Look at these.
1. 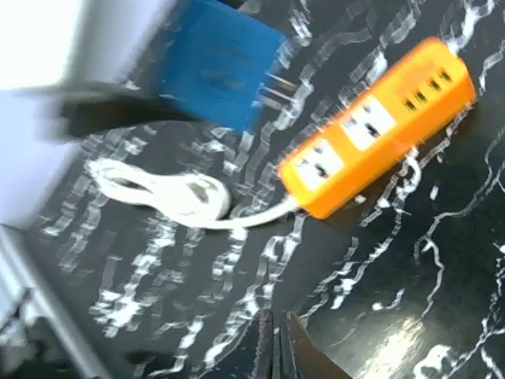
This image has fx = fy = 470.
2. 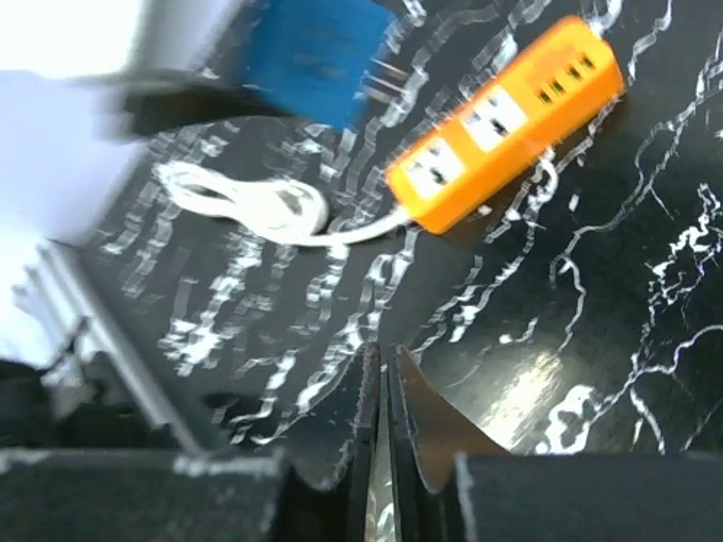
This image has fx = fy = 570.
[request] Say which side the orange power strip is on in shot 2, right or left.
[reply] right
